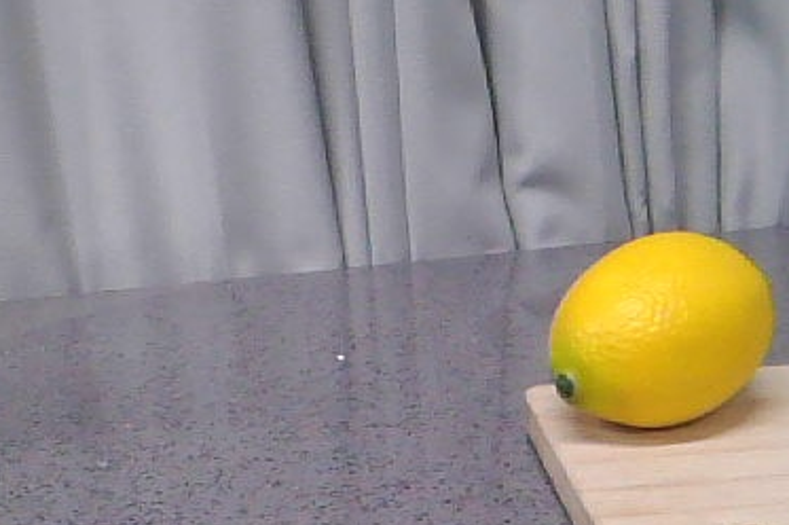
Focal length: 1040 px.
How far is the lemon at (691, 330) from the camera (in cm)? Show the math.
Actual size ≈ 7.7 cm
Endpoints: (551, 330), (775, 330)
Size in pixels = 775 - 551 = 224 px
Distance = focal length · actual size / size in pixels = 1040 · 7.7 / 224 = 35.8 cm
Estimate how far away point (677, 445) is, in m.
0.366
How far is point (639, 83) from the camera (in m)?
0.702
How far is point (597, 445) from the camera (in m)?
0.372
